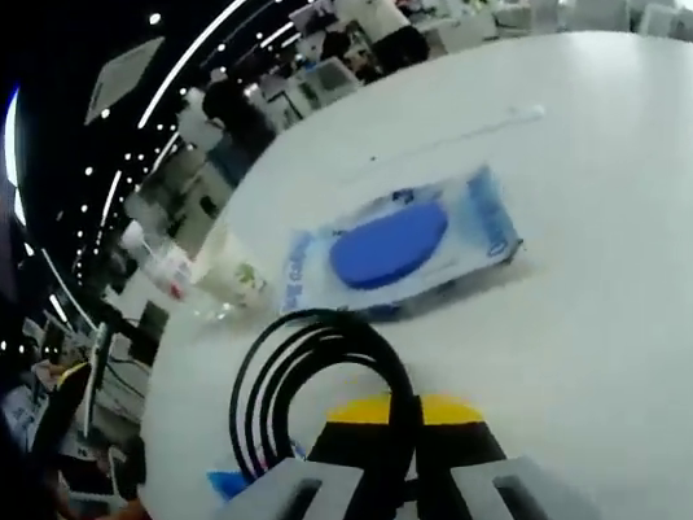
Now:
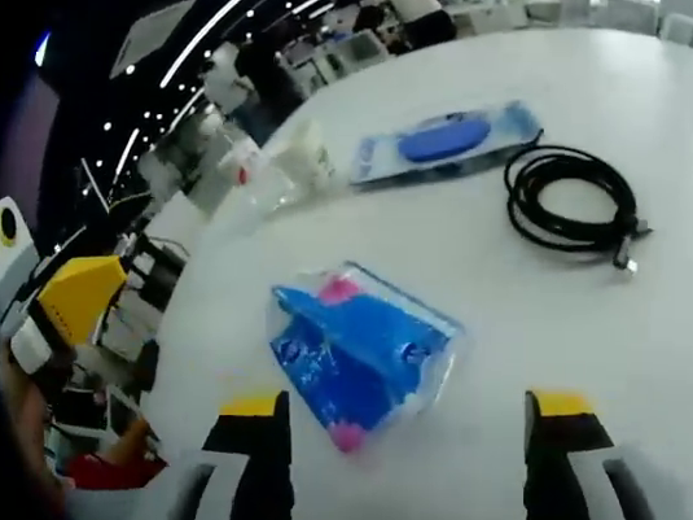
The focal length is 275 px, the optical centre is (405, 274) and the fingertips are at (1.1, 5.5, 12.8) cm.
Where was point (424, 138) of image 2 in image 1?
[361, 241]
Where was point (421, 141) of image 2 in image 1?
[357, 250]
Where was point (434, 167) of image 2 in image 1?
[368, 307]
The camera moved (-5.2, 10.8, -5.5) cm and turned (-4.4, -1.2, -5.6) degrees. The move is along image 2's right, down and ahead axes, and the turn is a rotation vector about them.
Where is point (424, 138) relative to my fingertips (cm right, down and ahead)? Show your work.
Match in image 1: (361, 241)
Lens distortion: too large to triangulate
Estimated depth ≈ 29.1 cm
Right of the camera ≈ 2.2 cm
Down from the camera ≈ -15.9 cm
From the fingertips = (right, down, depth) − fingertips = (2.2, -15.9, 29.1) − (1.1, 5.5, 12.8) = (1.1, -21.4, 16.3) cm
Between the fingers? no
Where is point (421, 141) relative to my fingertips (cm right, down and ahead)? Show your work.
Match in image 1: (357, 250)
Lens distortion: too large to triangulate
Estimated depth ≈ 28.7 cm
Right of the camera ≈ 1.8 cm
Down from the camera ≈ -15.1 cm
From the fingertips = (right, down, depth) − fingertips = (1.8, -15.1, 28.7) − (1.1, 5.5, 12.8) = (0.7, -20.6, 15.9) cm
Between the fingers? no
